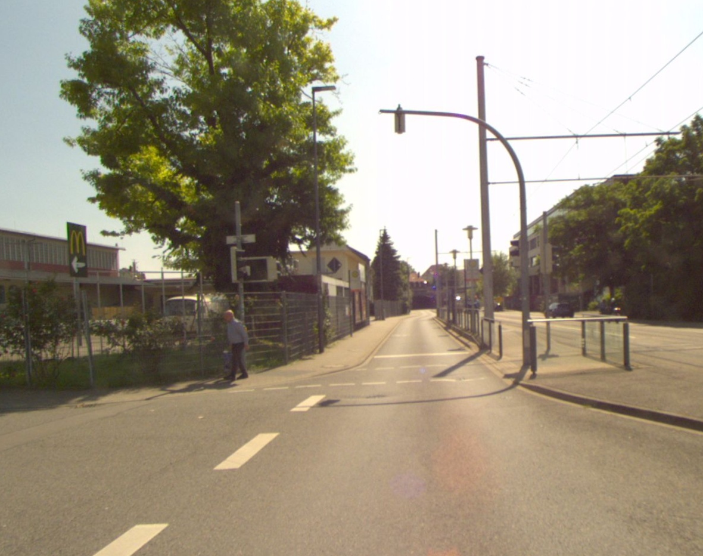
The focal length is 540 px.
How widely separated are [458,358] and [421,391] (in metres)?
6.39

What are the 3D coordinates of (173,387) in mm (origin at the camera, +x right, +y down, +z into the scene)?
(-3951, 2564, 13152)

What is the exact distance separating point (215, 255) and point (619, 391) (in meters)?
16.8

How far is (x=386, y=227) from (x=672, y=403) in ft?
239

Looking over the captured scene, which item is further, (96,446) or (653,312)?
(653,312)

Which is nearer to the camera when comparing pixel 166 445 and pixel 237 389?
pixel 166 445

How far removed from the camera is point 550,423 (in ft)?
23.3

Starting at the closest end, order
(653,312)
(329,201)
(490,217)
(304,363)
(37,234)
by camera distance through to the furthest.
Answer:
1. (304,363)
2. (490,217)
3. (329,201)
4. (653,312)
5. (37,234)

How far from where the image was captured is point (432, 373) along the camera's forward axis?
1318 cm

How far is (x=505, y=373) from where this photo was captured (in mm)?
12497

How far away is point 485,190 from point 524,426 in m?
13.2

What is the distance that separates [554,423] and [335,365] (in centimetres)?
949

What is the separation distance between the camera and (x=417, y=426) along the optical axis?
24.6ft

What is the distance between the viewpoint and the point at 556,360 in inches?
542

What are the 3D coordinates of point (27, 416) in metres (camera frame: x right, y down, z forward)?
(-5.89, 2.62, 11.01)

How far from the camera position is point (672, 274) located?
106ft

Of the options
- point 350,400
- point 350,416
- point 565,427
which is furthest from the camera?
point 350,400

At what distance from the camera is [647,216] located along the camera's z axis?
32323 mm

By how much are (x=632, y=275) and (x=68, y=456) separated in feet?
127

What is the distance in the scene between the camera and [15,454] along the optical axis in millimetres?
7606

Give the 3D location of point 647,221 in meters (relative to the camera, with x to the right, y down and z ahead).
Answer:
(19.08, -3.65, 32.53)

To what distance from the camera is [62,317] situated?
13.3m

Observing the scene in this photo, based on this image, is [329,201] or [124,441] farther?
[329,201]
